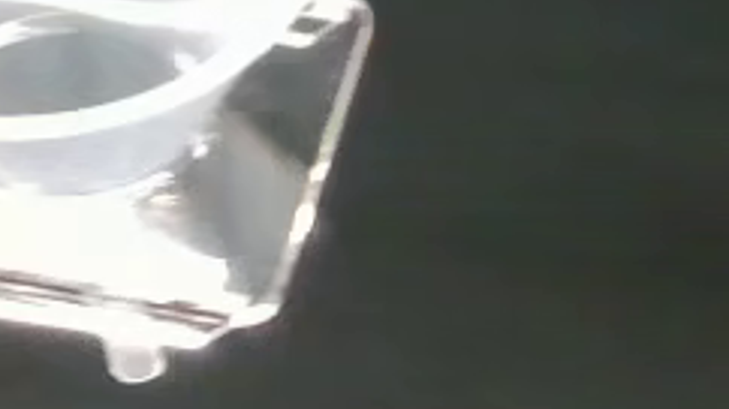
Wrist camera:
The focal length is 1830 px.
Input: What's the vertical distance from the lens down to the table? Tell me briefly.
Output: The lens's height over the table is 0.402m.
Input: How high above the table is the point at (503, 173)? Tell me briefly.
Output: Relative to the table, the height of the point at (503, 173) is 0.000m.
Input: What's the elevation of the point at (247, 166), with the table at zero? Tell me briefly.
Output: Relative to the table, the height of the point at (247, 166) is 0.185m.
